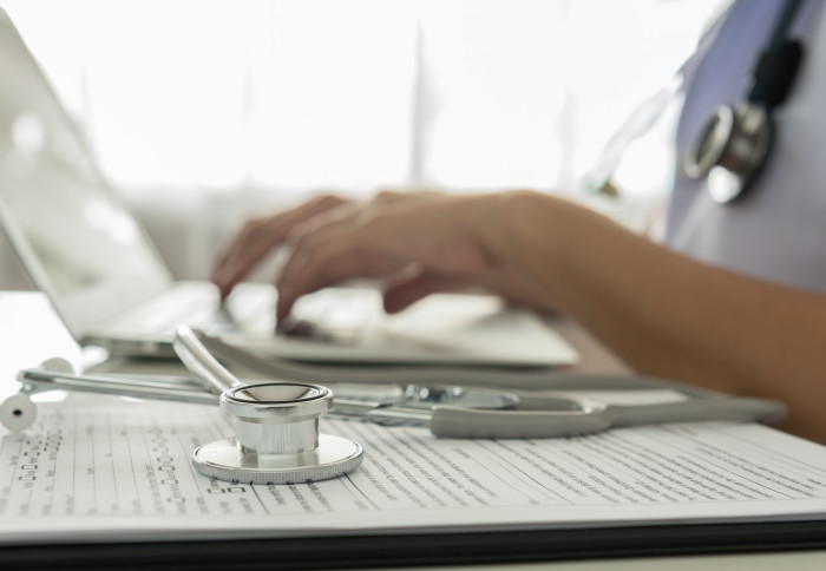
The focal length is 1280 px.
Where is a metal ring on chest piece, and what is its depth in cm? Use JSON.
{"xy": [277, 437], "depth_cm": 34.0}
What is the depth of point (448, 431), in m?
0.37
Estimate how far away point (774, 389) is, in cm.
44.0
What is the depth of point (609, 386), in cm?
43.9
